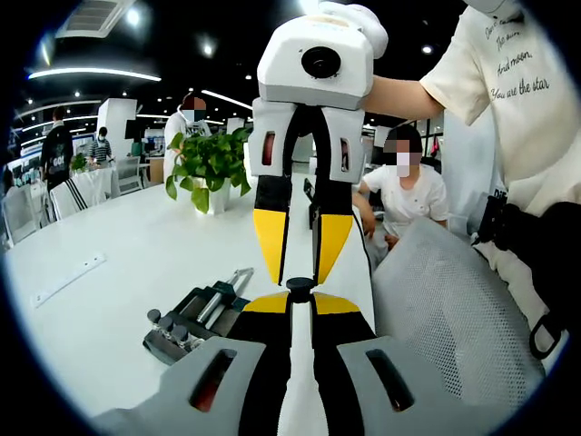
Which has the larger distance to the camera, the point at (318, 222) or the potted plant at pixel (206, 163)?
(1) the point at (318, 222)
(2) the potted plant at pixel (206, 163)

2

Determine whether the point at (287, 154) is positioned at a distance of less than 30 cm from the camera.
(1) Yes
(2) No

1

In this image, which is closer: the point at (149, 300) or the point at (135, 185)?
(1) the point at (149, 300)
(2) the point at (135, 185)

1

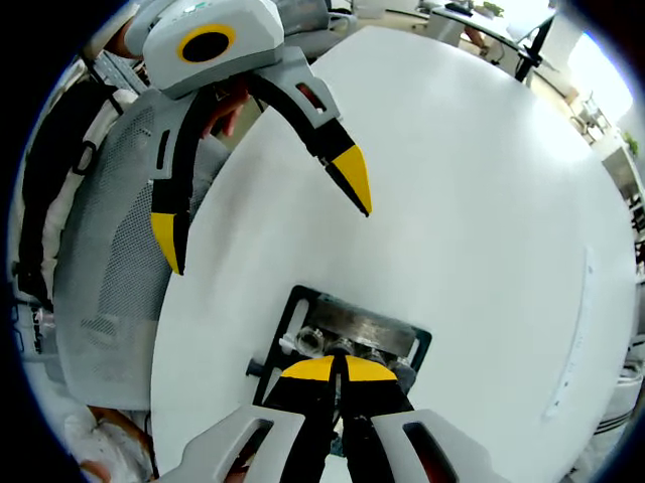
Which has the larger distance to the camera, the vials at pixel (314, 341) or the point at (207, 224)?
(1) the vials at pixel (314, 341)
(2) the point at (207, 224)

2

Determine whether the point at (332, 204) is positioned at a distance of less than 48 cm from the camera.
(1) No
(2) Yes

2

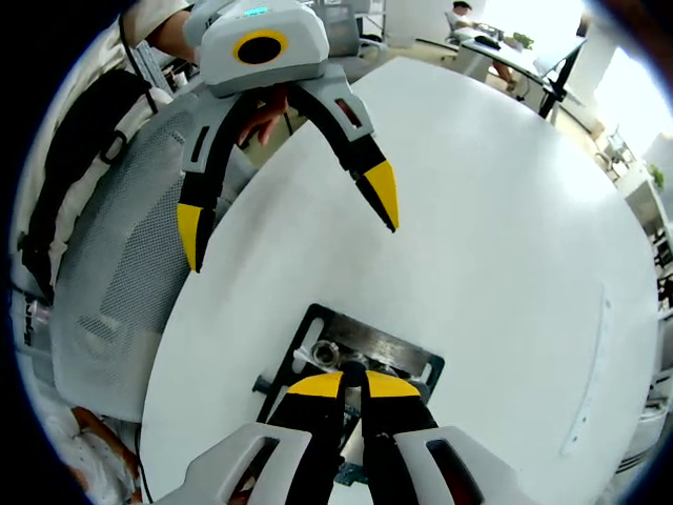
Which has the larger distance to the camera, the point at (532, 281) or the dark rubber stopper at pixel (352, 370)?
(1) the point at (532, 281)
(2) the dark rubber stopper at pixel (352, 370)

1

Determine whether the point at (215, 349) is positioned at a distance of less than 30 cm from the camera.
(1) Yes
(2) No

1

